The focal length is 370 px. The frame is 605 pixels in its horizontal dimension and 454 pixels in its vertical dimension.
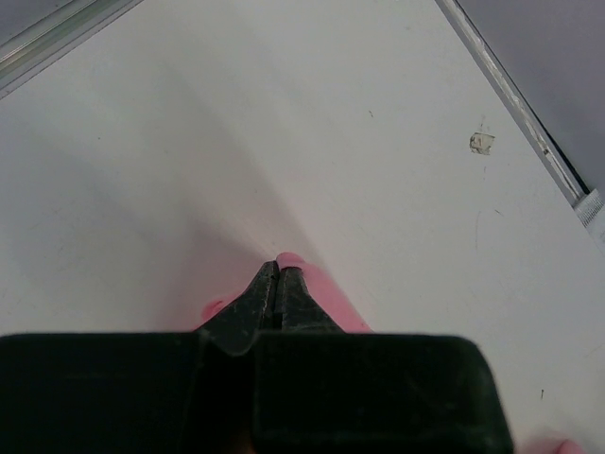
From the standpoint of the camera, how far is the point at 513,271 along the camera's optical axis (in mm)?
374

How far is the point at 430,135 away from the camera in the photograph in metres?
0.34

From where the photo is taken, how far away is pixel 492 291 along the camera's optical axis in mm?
364

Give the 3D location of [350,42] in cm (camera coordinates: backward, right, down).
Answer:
(-31.6, 4.7, -16.1)

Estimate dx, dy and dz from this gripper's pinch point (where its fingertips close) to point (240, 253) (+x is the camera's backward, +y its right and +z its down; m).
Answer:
(-0.133, -0.036, 0.000)

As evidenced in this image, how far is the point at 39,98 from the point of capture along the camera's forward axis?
0.788 ft

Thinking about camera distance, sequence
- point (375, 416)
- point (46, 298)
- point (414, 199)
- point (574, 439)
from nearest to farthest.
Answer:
point (375, 416), point (46, 298), point (414, 199), point (574, 439)

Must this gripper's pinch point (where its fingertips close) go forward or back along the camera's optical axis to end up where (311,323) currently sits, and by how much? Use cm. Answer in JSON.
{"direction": "back", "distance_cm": 6.4}

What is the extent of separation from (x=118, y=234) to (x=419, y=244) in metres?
0.25

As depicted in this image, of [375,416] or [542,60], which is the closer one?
[375,416]

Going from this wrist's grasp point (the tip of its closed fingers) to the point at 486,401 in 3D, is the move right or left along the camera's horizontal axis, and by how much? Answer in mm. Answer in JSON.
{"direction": "right", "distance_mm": 21}

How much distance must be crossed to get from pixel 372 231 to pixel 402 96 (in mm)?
126

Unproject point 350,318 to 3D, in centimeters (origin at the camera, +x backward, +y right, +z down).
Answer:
(-30.4, 4.5, 7.2)

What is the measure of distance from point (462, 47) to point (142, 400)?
0.42m

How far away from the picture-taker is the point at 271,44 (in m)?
0.29

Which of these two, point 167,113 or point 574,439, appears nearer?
point 167,113

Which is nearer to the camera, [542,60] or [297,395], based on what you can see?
[297,395]

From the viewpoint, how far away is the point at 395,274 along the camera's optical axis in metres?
0.33

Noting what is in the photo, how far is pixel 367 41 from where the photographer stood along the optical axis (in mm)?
321

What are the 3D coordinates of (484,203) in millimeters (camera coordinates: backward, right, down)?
(-362, 185, -26)

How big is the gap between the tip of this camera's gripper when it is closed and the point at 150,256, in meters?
0.15

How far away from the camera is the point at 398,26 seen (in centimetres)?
33.2

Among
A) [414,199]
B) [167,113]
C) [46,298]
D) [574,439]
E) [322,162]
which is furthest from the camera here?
[574,439]

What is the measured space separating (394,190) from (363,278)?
0.08 m

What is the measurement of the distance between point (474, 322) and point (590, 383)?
0.602 feet

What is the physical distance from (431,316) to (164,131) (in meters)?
0.28

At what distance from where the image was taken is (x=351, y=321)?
0.30m
